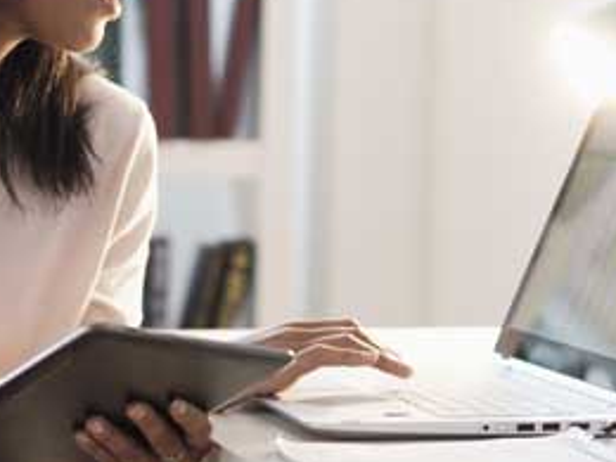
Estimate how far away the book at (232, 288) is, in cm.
304.7
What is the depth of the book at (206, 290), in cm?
305.7
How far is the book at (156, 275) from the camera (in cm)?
306.8
